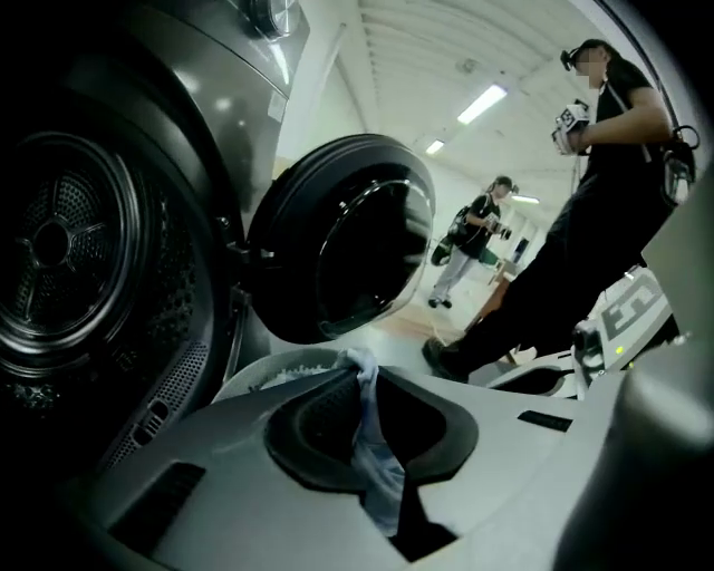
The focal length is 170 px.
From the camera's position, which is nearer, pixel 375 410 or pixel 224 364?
pixel 375 410

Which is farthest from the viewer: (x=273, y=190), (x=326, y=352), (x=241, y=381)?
(x=326, y=352)

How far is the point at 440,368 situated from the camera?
0.725 meters

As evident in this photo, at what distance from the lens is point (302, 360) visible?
0.342 meters

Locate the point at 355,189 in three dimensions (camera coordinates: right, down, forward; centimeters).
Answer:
(-1.0, -12.8, 20.6)

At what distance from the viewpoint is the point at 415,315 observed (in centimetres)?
129.3

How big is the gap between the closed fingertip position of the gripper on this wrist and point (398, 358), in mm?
723

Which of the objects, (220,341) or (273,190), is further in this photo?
(220,341)

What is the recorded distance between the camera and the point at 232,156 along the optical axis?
0.409 ft

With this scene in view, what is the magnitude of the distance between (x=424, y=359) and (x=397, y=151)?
852 millimetres

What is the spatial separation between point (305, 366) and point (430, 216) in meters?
0.453

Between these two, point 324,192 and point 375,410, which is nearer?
point 375,410

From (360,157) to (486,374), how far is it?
1.159m

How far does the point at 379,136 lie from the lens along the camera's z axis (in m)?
0.203

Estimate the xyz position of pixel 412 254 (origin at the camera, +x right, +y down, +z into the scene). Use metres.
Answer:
(0.129, -0.079, 0.426)

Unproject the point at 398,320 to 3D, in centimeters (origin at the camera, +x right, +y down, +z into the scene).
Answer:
(24.8, 24.3, 112.6)

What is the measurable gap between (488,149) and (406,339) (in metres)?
4.618

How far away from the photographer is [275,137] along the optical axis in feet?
0.563

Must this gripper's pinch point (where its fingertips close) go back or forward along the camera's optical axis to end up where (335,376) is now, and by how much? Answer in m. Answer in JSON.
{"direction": "back", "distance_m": 0.026}

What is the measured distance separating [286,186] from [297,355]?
1.007ft

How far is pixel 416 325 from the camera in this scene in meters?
1.149

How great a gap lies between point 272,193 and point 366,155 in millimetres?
129

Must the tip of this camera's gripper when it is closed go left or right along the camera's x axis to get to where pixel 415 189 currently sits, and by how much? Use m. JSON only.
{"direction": "right", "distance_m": 0.087}

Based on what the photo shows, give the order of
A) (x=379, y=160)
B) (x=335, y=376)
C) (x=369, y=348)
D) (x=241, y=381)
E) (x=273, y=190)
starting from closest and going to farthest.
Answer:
1. (x=335, y=376)
2. (x=273, y=190)
3. (x=379, y=160)
4. (x=241, y=381)
5. (x=369, y=348)

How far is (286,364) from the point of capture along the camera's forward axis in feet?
1.061

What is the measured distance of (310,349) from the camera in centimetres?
33.1

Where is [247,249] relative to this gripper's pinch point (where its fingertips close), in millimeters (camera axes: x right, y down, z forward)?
(-154, -99, 77)
